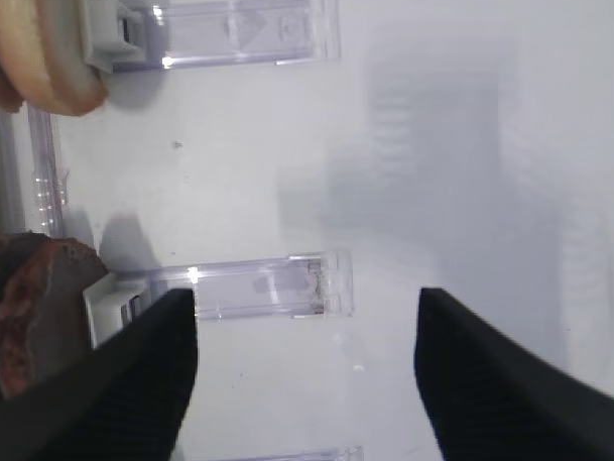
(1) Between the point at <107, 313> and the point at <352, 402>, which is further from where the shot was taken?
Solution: the point at <352, 402>
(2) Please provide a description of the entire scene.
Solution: A white surface is seen from above, with clear plastic strips and small white blocks set along its left side. Part of a light tan, bread-like item appears at the upper left, and a dark reddish-brown item lies below it. Two dark gripper fingers extend into view from the bottom, and a soft grey shadow falls across the right side.
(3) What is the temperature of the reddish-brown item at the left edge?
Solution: Its temperature cannot be determined from the photo.
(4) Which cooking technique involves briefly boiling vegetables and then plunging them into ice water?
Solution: Blanching
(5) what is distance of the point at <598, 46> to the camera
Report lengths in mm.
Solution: 270mm
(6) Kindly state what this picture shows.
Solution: The picture shows a gripper's two dark fingers over a white surface, with clear plastic pieces and food-like items along the left side.
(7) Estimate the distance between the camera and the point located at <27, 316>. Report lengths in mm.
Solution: 210mm
